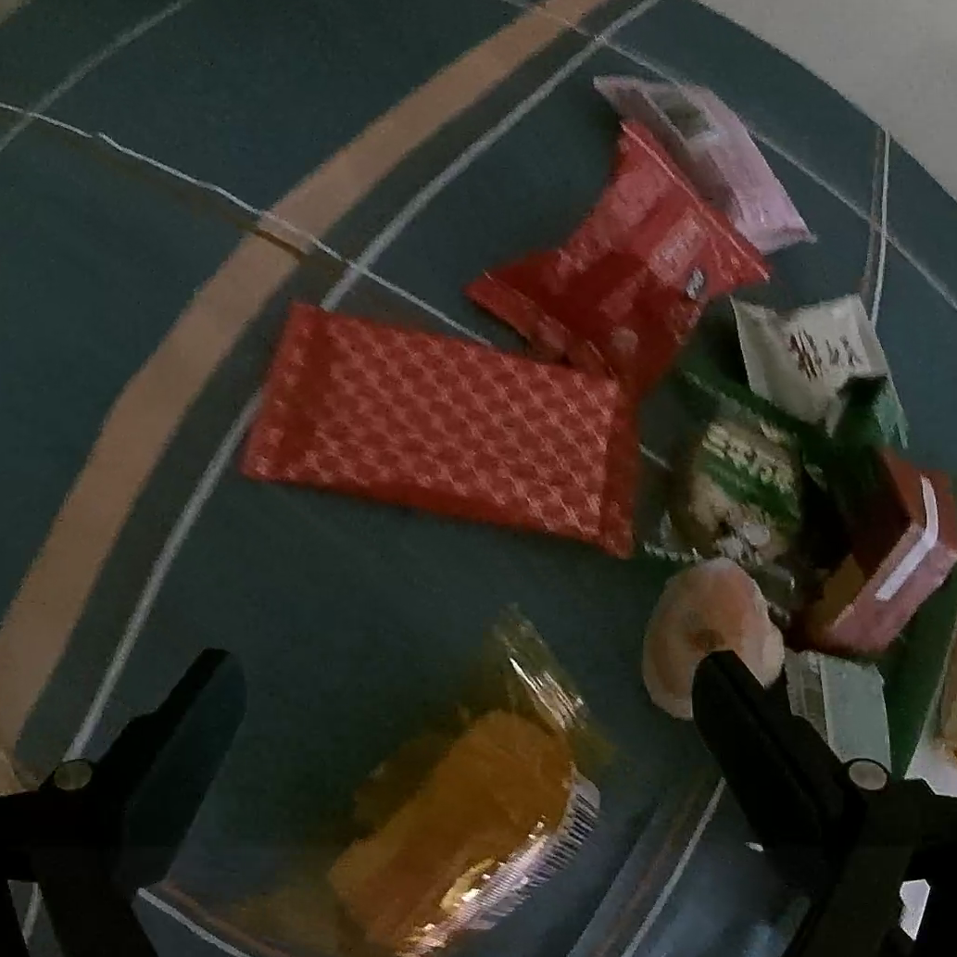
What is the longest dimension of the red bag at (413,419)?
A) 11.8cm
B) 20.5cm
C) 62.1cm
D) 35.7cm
A
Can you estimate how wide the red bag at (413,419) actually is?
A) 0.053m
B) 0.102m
A
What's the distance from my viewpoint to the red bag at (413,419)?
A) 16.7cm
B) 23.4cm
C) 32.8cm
A
